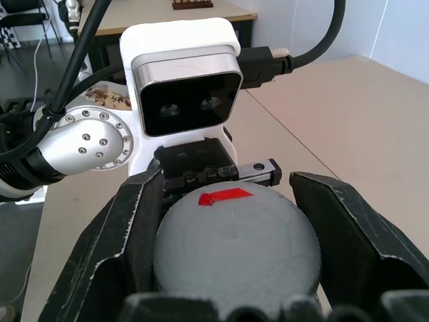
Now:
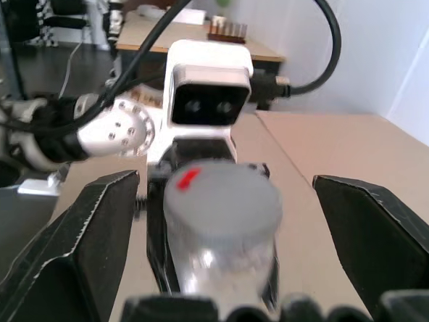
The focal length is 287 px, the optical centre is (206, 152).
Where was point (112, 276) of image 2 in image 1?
on the gripper
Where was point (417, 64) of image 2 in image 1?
out of view
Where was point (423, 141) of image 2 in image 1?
[413, 76]
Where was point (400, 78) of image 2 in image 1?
[380, 13]
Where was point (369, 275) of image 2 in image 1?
on the gripper
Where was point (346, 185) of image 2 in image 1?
on the gripper
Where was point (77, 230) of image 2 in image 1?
on the gripper
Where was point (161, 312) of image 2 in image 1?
on the gripper
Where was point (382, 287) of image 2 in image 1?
on the gripper
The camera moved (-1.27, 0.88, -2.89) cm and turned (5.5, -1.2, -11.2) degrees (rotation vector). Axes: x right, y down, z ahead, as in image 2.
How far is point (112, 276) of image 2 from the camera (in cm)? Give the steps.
Match in image 1: it moves with the camera, so can't triangulate
Depth by eye ≈ 7.3 cm
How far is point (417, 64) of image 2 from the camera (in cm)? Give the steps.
Match in image 1: out of view, so can't triangulate
Depth by eye ≈ 69.3 cm
